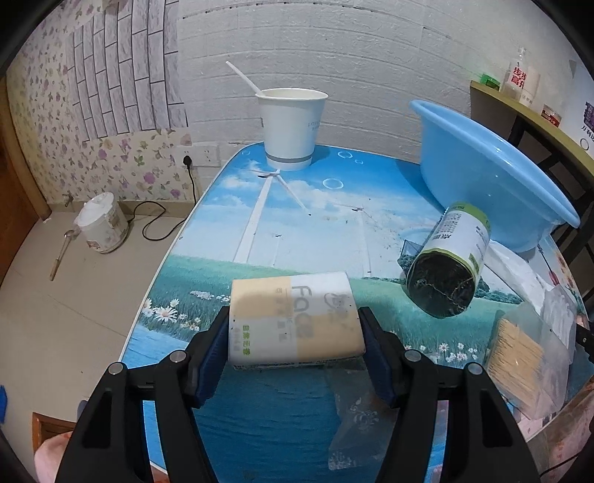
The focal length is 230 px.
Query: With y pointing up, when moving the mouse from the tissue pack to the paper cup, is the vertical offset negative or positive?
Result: Positive.
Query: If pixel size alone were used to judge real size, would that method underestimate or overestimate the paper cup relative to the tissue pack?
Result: Underestimate.
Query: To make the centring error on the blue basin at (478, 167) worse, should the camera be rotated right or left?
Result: Left.
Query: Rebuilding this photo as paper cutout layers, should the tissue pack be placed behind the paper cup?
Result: No.
